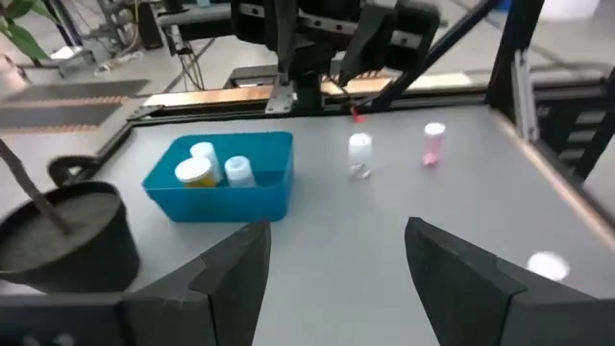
(1) How far into the scene is the teal bin at pixel (223, 203), counting from the camera?
Solution: 15.3 in
(2) How far into the scene is the potted plant at pixel (67, 243), counting from the camera?
Solution: 11.7 in
(3) How far into the scene is the white cap at pixel (193, 169), counting from the camera?
Solution: 15.8 in
(4) How far into the scene is the dark round plant pot, counting from the camera?
Solution: 11.9 in
